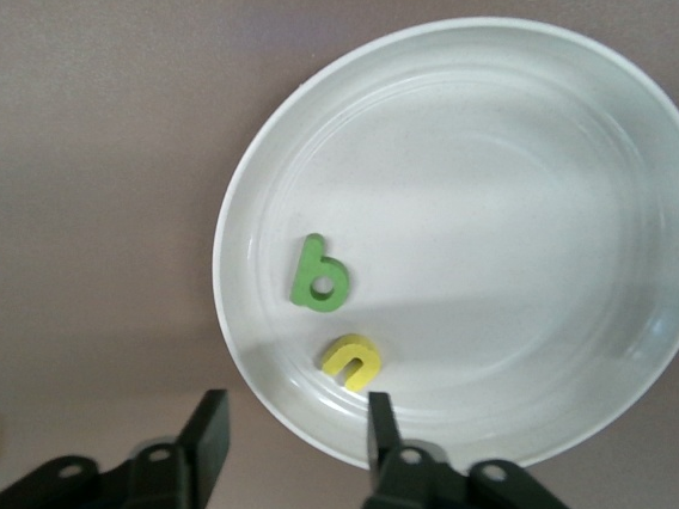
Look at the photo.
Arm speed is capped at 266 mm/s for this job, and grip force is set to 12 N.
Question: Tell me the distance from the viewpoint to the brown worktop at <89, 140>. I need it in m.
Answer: 0.189 m

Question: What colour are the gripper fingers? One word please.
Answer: Black

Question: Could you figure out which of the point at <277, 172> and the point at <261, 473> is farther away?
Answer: the point at <261, 473>

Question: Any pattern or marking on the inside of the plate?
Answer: It's plain apart from faint circular ridges inside the rim.

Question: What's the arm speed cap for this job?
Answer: The arm speed cap is 266 mm/s.

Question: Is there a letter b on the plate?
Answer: Yes, there's a letter b on the plate.

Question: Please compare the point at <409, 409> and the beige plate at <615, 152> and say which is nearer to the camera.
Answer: the beige plate at <615, 152>

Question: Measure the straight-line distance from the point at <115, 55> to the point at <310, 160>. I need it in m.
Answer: 0.087 m

